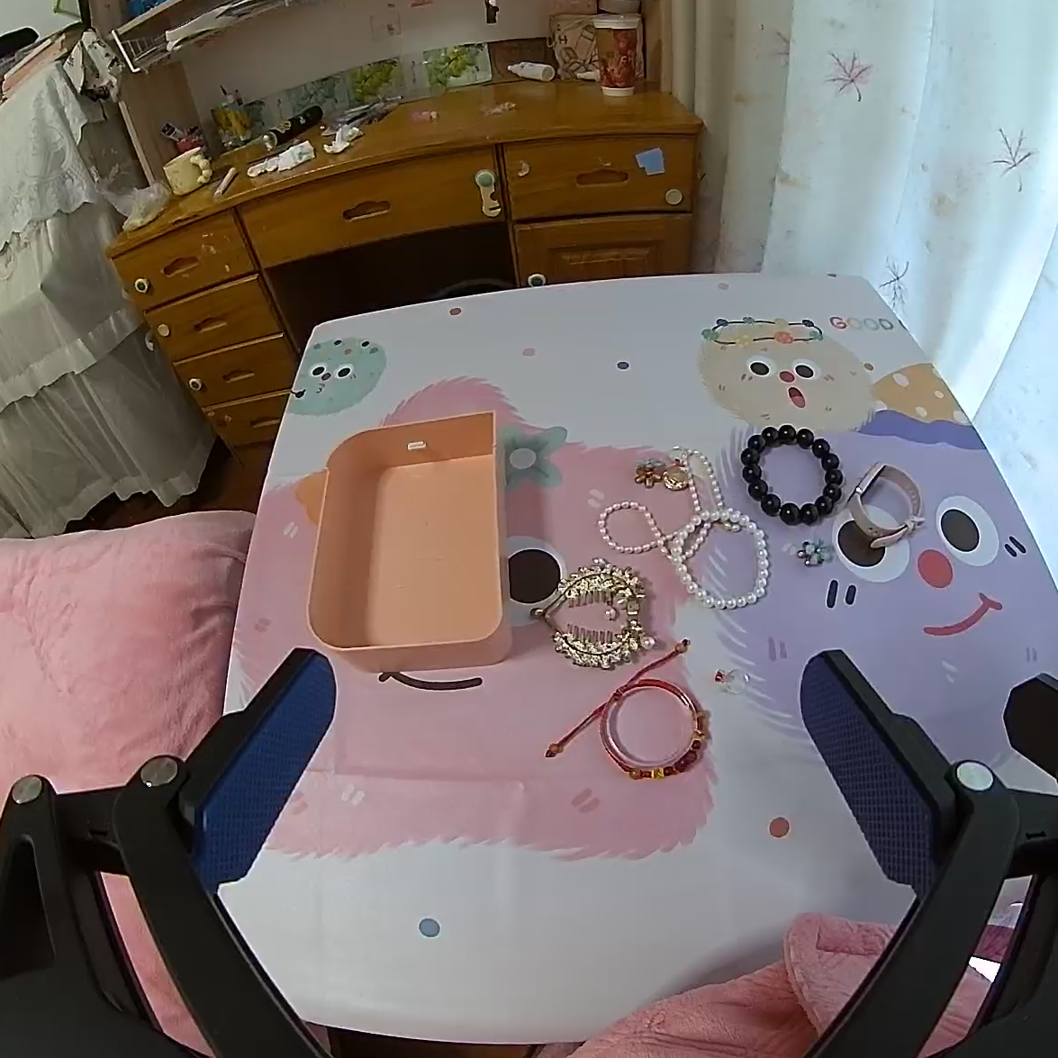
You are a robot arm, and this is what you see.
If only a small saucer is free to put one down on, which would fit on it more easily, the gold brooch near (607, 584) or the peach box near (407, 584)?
the gold brooch

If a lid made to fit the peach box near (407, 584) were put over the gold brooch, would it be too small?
no

